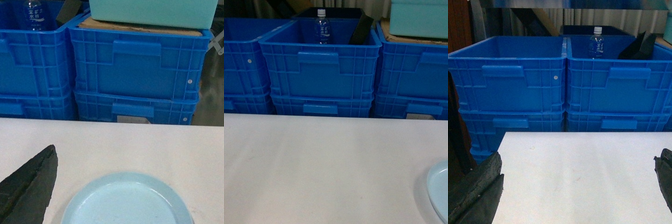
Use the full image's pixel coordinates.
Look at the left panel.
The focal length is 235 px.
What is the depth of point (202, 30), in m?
0.561
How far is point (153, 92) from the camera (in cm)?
57.4
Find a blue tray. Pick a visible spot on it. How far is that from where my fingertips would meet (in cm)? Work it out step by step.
Where the fingertips would meet: pixel (152, 155), depth ≈ 10.1 cm
Blue tray: pixel (128, 208), depth ≈ 36.6 cm
Forward = object depth - fingertip depth = 36.6 - 10.1 = 26.5 cm
Right of the fingertips ≈ -1.5 cm
Down from the fingertips ≈ 14.4 cm
Distance = √(forward² + right² + down²) = √(26.5² + (-1.5)² + 14.4²) = 30.2 cm
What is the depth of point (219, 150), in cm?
49.6
